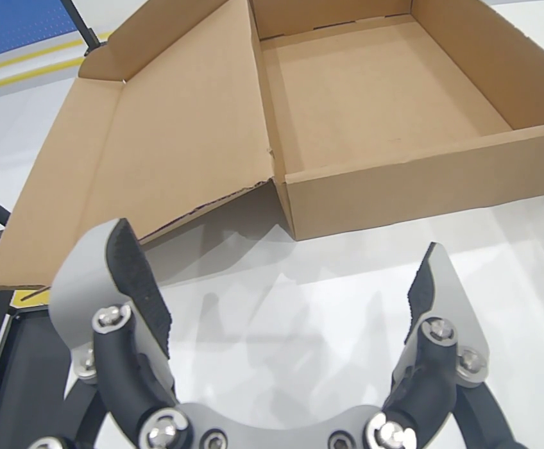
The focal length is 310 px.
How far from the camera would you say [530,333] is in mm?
181

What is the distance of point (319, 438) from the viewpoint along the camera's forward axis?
0.194ft

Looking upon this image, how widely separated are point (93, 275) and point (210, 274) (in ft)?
0.48

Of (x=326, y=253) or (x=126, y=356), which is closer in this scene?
(x=126, y=356)

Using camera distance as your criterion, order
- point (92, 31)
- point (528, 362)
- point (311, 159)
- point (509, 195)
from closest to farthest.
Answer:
point (528, 362) < point (509, 195) < point (311, 159) < point (92, 31)

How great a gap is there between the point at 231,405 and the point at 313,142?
22.5 centimetres

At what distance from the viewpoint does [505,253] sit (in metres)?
0.21

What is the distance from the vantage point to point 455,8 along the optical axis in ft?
1.01

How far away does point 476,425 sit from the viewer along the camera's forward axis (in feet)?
0.24

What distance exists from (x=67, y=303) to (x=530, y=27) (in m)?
0.53

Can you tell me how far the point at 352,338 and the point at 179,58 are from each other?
0.34 meters

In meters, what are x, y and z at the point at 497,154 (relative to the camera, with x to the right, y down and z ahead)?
(0.136, -0.042, 0.189)

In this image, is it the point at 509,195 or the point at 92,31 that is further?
the point at 92,31

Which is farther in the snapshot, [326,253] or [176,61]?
[176,61]

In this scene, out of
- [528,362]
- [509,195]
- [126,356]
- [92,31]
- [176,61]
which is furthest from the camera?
[92,31]

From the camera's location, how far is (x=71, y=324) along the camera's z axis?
85 millimetres

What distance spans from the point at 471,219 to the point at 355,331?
0.12 meters

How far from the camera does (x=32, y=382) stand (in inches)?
13.61

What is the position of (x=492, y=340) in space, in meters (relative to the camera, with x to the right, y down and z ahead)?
(0.130, 0.068, 0.182)

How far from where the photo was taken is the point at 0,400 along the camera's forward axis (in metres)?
0.34

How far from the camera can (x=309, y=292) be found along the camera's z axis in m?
0.21

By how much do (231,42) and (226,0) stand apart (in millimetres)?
101

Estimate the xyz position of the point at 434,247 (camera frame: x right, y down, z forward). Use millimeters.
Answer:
(60, 9, 117)
